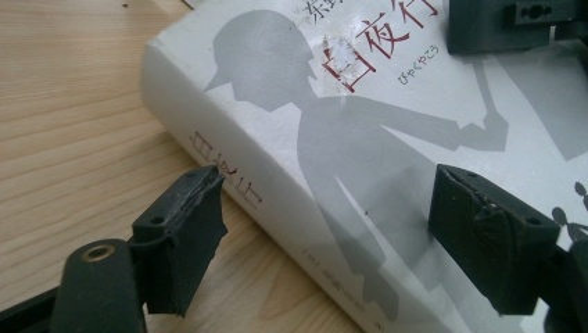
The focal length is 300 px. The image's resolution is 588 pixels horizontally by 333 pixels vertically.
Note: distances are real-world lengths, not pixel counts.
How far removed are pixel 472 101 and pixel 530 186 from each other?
0.042m

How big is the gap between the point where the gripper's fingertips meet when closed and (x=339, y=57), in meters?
0.051

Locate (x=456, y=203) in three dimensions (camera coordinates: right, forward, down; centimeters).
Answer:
(4.5, 8.3, 1.0)

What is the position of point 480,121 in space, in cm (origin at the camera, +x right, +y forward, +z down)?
(7.9, 12.7, -1.9)

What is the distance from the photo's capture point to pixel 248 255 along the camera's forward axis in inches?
5.11

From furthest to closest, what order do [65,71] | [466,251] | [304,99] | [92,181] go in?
[65,71]
[92,181]
[304,99]
[466,251]

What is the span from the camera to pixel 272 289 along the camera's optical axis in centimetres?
12.4

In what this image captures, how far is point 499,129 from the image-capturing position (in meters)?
0.128

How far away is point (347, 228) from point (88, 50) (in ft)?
0.587

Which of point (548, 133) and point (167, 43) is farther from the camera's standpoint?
point (548, 133)

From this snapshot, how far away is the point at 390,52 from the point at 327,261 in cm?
8.9

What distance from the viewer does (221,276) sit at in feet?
0.396

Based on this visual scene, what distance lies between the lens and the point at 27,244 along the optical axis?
0.104 metres

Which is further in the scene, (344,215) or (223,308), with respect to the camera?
(223,308)

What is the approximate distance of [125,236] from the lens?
117 mm

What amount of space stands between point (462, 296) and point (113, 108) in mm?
171

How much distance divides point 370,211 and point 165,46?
86mm

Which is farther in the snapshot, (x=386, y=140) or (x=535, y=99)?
(x=535, y=99)

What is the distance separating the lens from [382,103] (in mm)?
115

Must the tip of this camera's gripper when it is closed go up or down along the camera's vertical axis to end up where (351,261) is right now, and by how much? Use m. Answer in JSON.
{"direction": "down", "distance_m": 0.027}

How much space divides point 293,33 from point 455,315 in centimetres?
11.0

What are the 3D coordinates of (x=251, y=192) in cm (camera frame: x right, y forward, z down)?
(-1.6, 11.3, 1.0)

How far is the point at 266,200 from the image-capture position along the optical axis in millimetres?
120

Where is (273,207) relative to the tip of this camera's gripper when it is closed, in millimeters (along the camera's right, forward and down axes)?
(-18, 6, 9)

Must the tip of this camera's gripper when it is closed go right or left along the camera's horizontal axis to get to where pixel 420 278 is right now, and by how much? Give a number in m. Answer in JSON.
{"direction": "right", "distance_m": 0.028}

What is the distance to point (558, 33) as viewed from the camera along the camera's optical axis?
0.455 ft

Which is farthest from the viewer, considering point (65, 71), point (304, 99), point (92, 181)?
point (65, 71)
